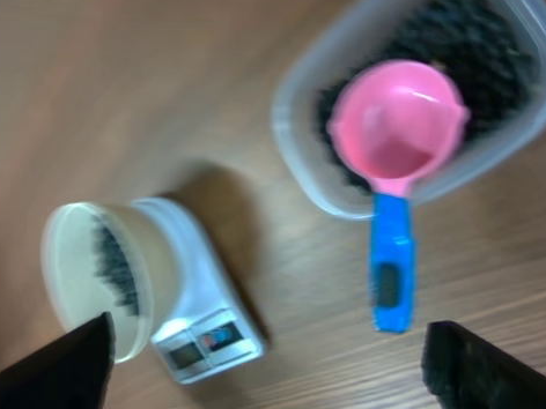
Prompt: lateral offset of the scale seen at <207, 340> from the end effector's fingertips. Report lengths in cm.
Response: left by 7.7 centimetres

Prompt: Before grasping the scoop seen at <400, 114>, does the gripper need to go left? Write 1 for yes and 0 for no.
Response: 0

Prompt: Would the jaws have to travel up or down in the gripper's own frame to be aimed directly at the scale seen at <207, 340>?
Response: down

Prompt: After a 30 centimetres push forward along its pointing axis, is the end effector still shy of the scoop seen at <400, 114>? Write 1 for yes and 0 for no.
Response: 0

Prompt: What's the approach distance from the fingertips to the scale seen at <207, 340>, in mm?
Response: about 245 millimetres

